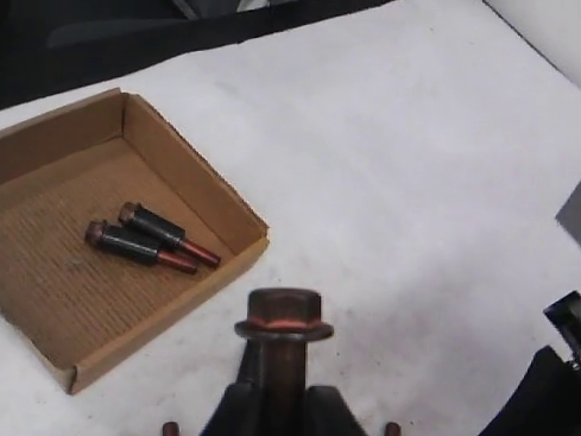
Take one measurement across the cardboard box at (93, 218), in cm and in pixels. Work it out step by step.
Actual span ≈ 15.9 cm
Edge pixels: (23, 122), (170, 325)
Span in the image = √((170 - 23)² + (325 - 122)²) = 251 px
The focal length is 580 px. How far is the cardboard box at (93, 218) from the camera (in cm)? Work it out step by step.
Depth = focal length · actual span / span in the image = 580 · 15.9 / 251 = 36.7 cm
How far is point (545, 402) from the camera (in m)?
0.242
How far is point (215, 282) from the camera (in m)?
0.360
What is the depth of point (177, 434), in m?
0.335
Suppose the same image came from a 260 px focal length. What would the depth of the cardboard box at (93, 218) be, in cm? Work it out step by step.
Depth = focal length · actual span / span in the image = 260 · 15.9 / 251 = 16.5 cm
